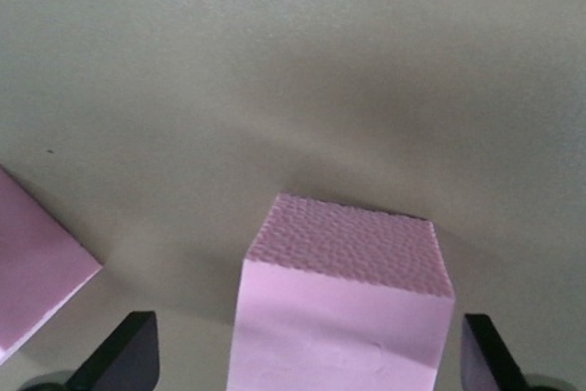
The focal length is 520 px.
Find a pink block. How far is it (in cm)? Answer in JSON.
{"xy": [344, 301], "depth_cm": 14.5}
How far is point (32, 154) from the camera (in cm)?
20.2
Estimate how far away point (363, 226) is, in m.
0.183
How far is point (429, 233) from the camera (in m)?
0.187
